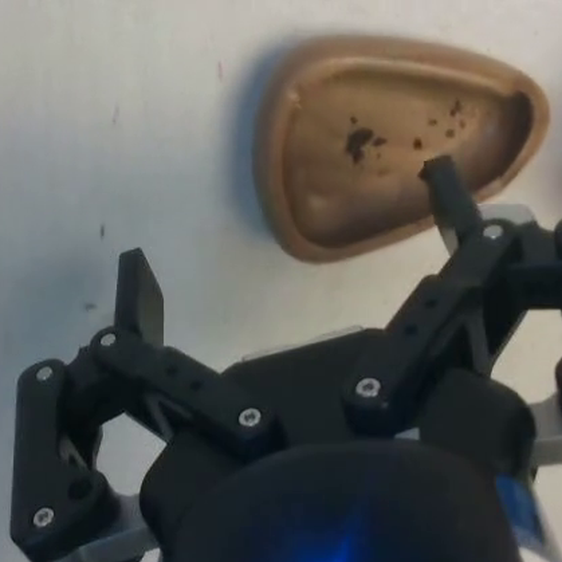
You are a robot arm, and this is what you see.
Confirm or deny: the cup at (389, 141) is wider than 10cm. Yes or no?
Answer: No.
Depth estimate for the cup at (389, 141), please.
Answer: Around 28cm.
